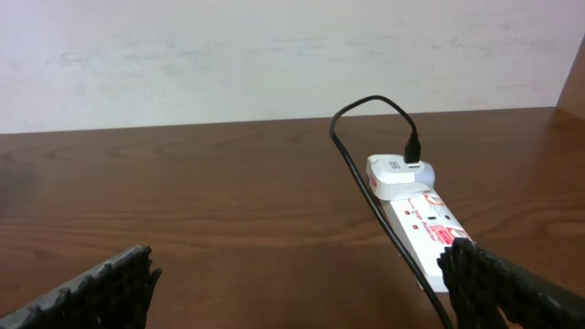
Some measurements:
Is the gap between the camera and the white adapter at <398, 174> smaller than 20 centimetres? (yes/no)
no

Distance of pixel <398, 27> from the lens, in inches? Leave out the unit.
21.1

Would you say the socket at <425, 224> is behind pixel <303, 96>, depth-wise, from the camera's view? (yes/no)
no

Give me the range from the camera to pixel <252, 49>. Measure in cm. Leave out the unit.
54.5

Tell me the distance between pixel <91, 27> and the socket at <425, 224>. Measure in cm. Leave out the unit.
60.9

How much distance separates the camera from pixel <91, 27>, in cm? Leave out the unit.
51.5

